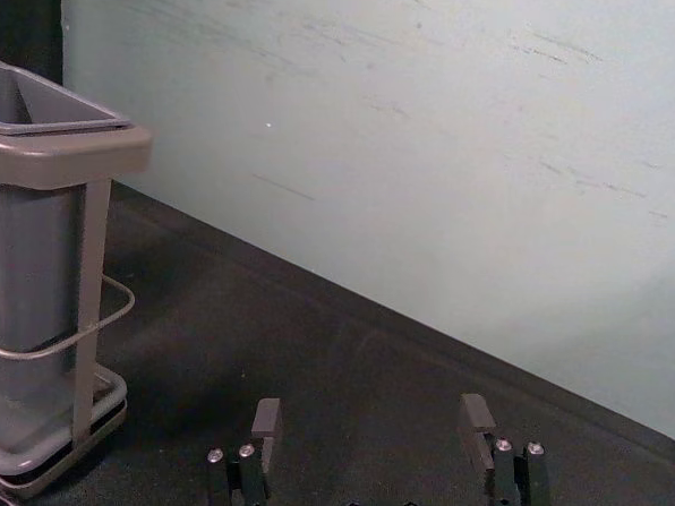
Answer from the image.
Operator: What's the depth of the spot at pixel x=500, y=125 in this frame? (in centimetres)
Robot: 61.4 cm
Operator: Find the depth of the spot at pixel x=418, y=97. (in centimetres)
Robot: 63.7 cm
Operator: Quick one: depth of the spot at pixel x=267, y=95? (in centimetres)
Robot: 70.6 cm
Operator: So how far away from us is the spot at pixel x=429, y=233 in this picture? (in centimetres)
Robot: 70.6 cm
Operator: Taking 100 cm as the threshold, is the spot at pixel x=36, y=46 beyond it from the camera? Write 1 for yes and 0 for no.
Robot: 0
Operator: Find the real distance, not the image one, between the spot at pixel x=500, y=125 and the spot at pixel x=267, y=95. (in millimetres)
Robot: 357 mm
